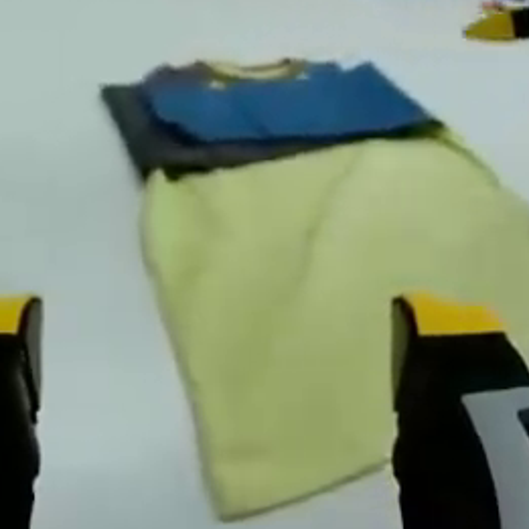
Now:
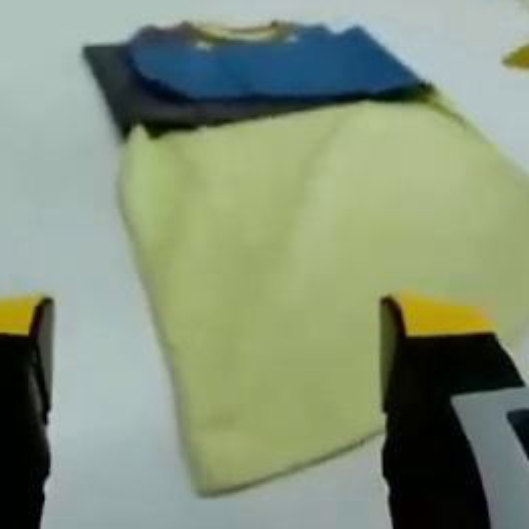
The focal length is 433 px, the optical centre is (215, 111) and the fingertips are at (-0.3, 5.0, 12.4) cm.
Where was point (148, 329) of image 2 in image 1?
[171, 366]
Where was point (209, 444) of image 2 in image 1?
[229, 473]
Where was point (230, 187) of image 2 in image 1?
[247, 229]
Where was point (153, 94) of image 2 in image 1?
[170, 136]
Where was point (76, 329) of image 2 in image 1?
[99, 366]
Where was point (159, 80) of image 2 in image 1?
[176, 122]
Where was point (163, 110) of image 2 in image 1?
[179, 152]
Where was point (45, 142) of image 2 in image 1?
[65, 184]
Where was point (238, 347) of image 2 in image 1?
[256, 382]
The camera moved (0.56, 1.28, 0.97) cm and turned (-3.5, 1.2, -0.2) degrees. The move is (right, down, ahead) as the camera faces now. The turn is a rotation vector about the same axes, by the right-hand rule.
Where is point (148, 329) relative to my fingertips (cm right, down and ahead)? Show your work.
In image 1: (171, 366)
Lens distortion: large, but it mostly cancels out here
With the camera's turn undone = (171, 366) rotated by (3.5, -1.2, 0.2) degrees = (163, 332)
Shift in x = 163 - 148 = 15 px
Pixels from centre = 163 - 215 = -52 px
Depth = (focal length * move right - pixels from centre * move ahead) / shift = (433 * 0.56 - (-52) * 0.97) / 15 = (242.48 - (-50.44)) / 15 = 292.92 / 15 = 19.5 cm
Right of the camera ~ -3.3 cm
Down from the camera ~ 10.9 cm
Offset = (right, down, depth) - fingertips = (-3.3, 10.9, 19.5) - (-0.3, 5.0, 12.4) = (-3.0, 5.9, 7.1) cm
Would closing now pinch that exact spot? no
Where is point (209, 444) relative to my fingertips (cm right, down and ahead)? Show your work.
In image 1: (229, 473)
Lens distortion: too large to triangulate
Depth ~ 14.8 cm
Right of the camera ~ -0.3 cm
Down from the camera ~ 14.6 cm
Offset = (right, down, depth) - fingertips = (-0.3, 14.6, 14.8) - (-0.3, 5.0, 12.4) = (0.0, 9.6, 2.4) cm
Would closing now pinch that exact spot? no
